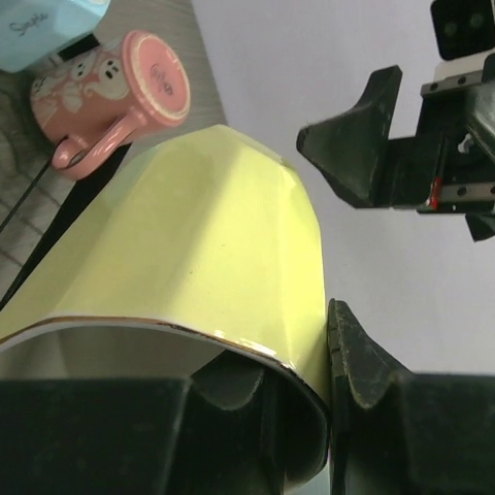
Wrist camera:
Question: Along whichever side is longest, how long is the pink cup at <111, 97>?
Options: 3.3 inches | 2.0 inches | 5.5 inches
Answer: 5.5 inches

Question: Measured side to side, is the pink cup at <111, 97> larger than 4.1 inches?
Options: Yes | No
Answer: No

Question: Could you work out the distance between the light blue cup at <11, 31> and the pink cup at <111, 97>?
Options: 3.2 inches | 2.0 inches
Answer: 3.2 inches

